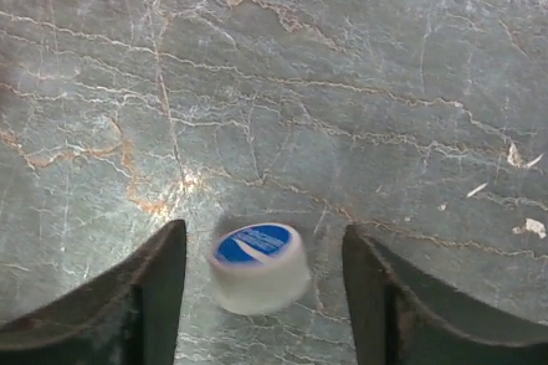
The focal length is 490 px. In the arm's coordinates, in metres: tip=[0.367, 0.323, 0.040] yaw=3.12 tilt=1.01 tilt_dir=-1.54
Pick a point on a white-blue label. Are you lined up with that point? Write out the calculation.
White-blue label: at (252, 243)
Going straight down, the gripper lands at: (269, 234)
Gap right in the picture ≈ -0.006 m
Gap up in the picture ≈ -0.003 m
Picture right, in the arm's axes = (cos(yaw), sin(yaw)) = (cos(3.12), sin(3.12)) = (-1.000, 0.022)
Picture up, in the arm's axes = (-sin(yaw), cos(yaw)) = (-0.022, -1.000)
Move = gap right × picture right + gap up × picture up = -0.006 × (-1.000, 0.022) + (-0.003) × (-0.022, -1.000) = (0.006, 0.003) m
New position = tip + move = (0.367, 0.323) + (0.006, 0.003) = (0.373, 0.326) m
Length of the move = √(0.006² + 0.003²) = 0.007 m
Lined up (within 0.02 m)? 0.007 < 0.02, so yes
